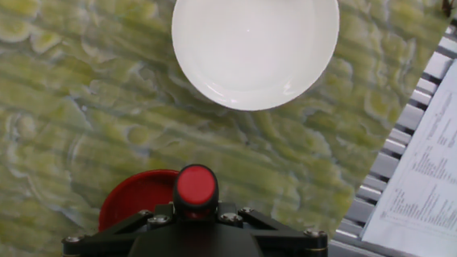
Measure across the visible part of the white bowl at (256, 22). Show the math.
Real size ≈ 18.1 cm
Opposite edges: (172, 38), (336, 38)
Size in the image = 336 - 172 = 164 px
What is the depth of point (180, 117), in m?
0.500
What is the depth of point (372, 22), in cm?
48.6
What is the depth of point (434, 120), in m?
0.529
